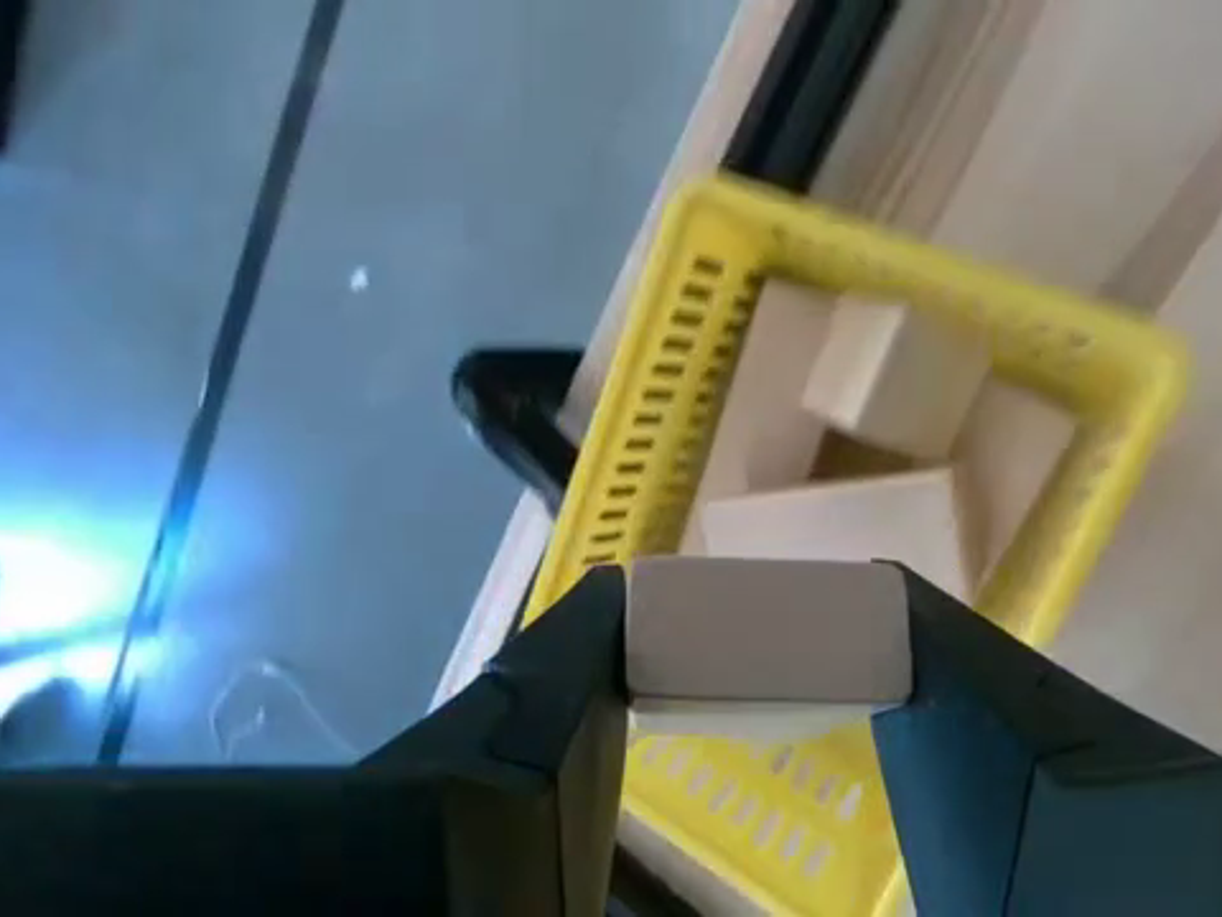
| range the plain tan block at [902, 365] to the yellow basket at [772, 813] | 12.1 centimetres |
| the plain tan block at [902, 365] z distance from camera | 19.2 centimetres |
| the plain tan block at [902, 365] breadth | 3.9 centimetres |
